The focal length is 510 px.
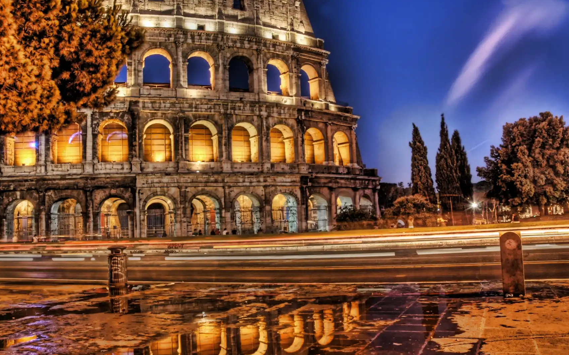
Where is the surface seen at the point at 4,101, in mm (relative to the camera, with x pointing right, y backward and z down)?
(-5952, -10742, -1622)

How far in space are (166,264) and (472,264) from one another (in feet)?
31.2

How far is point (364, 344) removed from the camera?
206 inches

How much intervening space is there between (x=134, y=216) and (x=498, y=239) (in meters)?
21.2

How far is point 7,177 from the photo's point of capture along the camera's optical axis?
32.0 metres

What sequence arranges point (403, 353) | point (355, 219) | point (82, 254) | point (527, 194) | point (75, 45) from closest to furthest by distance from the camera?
1. point (403, 353)
2. point (75, 45)
3. point (82, 254)
4. point (355, 219)
5. point (527, 194)

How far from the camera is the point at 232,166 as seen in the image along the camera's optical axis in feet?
112

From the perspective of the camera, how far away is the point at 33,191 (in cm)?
3213

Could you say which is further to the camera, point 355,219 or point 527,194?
point 527,194

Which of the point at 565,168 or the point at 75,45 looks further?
the point at 565,168

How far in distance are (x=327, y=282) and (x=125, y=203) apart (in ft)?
97.5

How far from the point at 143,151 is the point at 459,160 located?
91.6ft

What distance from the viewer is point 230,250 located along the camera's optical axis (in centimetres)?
2225

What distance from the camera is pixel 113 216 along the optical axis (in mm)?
34953

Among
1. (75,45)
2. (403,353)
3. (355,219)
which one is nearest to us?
(403,353)

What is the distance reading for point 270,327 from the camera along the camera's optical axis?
6313 millimetres

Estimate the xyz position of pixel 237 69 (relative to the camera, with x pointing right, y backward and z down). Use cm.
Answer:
(-615, -6605, -1407)

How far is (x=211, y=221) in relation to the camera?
3634cm

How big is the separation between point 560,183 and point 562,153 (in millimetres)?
2391

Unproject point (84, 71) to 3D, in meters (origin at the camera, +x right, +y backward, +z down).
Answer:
(-4.96, -12.52, -2.62)

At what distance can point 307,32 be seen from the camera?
39790 mm

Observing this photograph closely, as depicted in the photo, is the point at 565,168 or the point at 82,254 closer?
the point at 82,254

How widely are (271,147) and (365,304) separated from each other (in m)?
31.0
